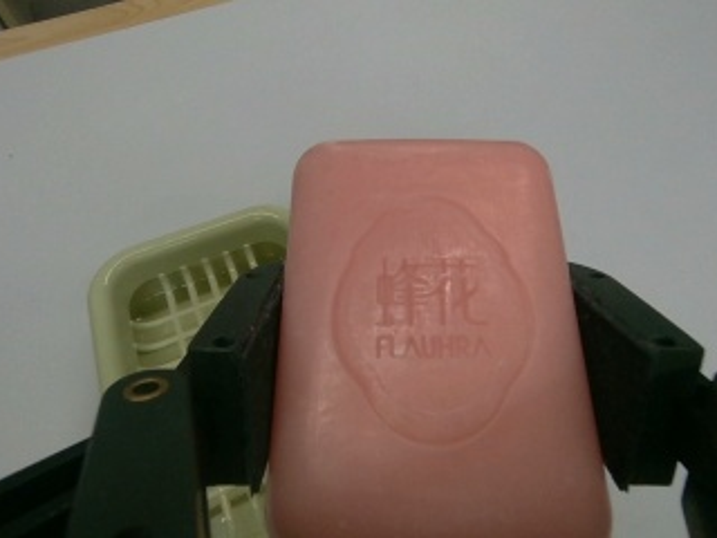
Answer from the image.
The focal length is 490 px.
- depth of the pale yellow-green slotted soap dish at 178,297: 0.20 meters
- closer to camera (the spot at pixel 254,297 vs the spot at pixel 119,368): the spot at pixel 254,297
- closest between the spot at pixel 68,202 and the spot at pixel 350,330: the spot at pixel 350,330
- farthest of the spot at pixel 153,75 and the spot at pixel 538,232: the spot at pixel 153,75
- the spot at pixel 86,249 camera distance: 0.23 meters
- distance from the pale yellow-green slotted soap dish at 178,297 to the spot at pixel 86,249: 0.07 meters
